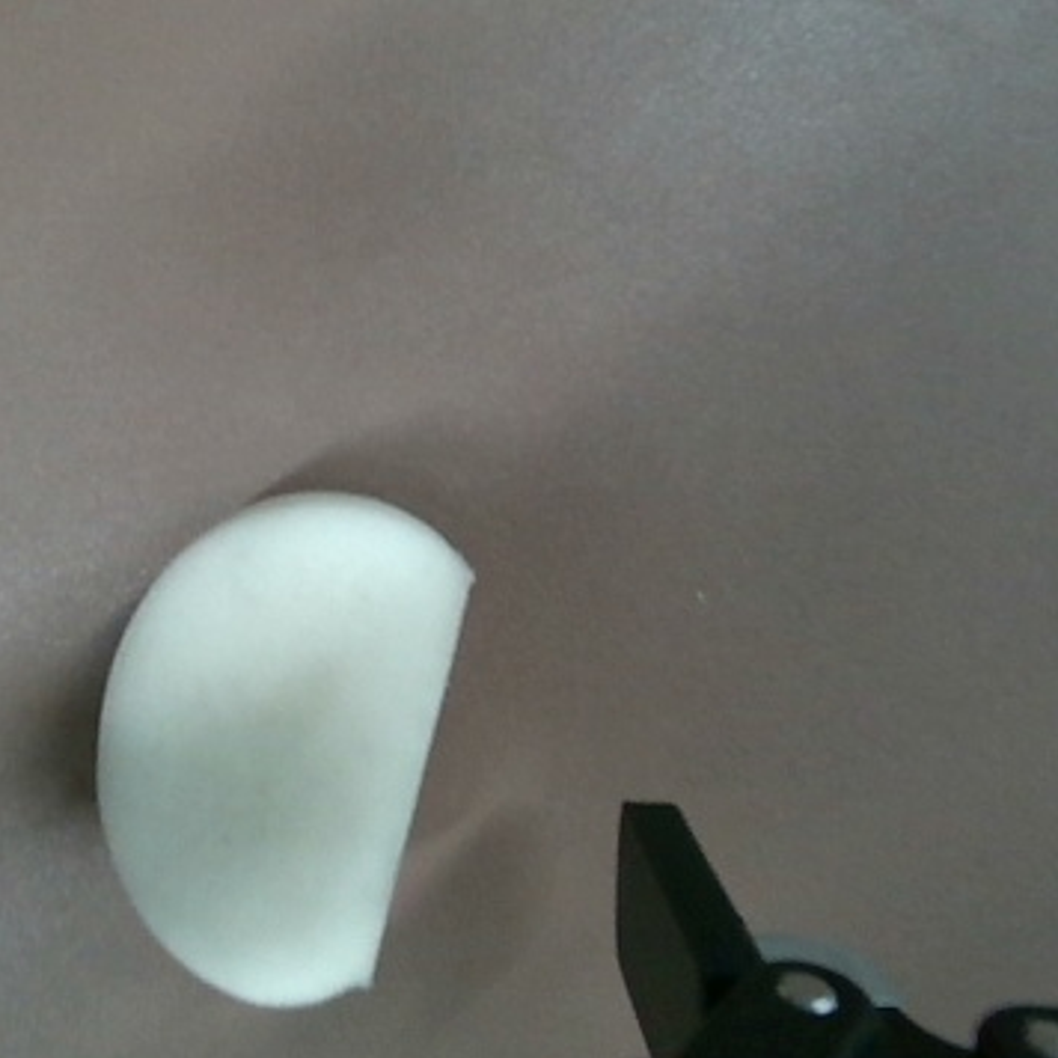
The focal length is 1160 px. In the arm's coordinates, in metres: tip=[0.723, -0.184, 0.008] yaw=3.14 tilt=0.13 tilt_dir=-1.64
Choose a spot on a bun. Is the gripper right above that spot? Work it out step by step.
Bun: at (277, 741)
Going straight down, the gripper lands at: (287, 873)
Error right in the picture: about 0.000 m
Error up in the picture: about 0.023 m
Picture right, in the arm's axes = (cos(yaw), sin(yaw)) = (cos(3.14), sin(3.14)) = (-1.000, 0.002)
Picture up, in the arm's axes = (-sin(yaw), cos(yaw)) = (-0.002, -1.000)
Move = error right * picture right + error up * picture up = 0.000 * (-1.000, 0.002) + 0.023 * (-0.002, -1.000) = (0.000, -0.023) m
Target = tip + move = (0.723, -0.184) + (0.000, -0.023) = (0.723, -0.207) m
Distance to move = sqrt(0.000^2 + (-0.023)^2) = 0.023 m
Lined up (within 0.02 m)? 0.023 >= 0.02, so no
